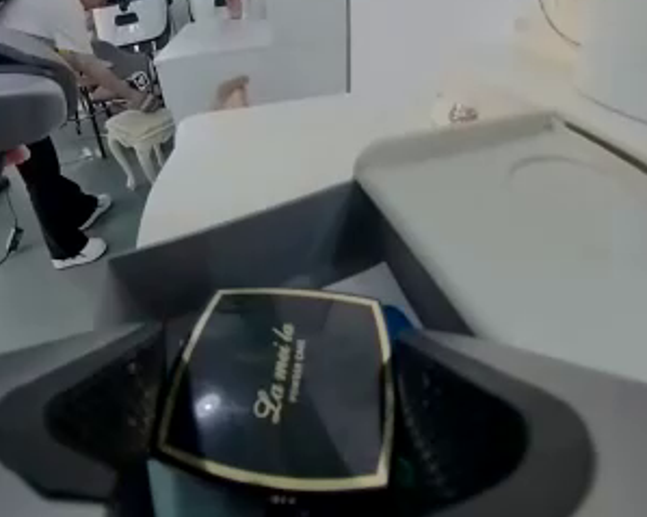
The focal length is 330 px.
Query: Locate the compact with one point.
Result: (x=267, y=414)
Query: need distance the point at (x=87, y=433) to the point at (x=254, y=163)
Result: ~27.7 cm
Query: What depth would a depth sensor at the camera report for the point at (x=438, y=429)?
Result: ~8.0 cm
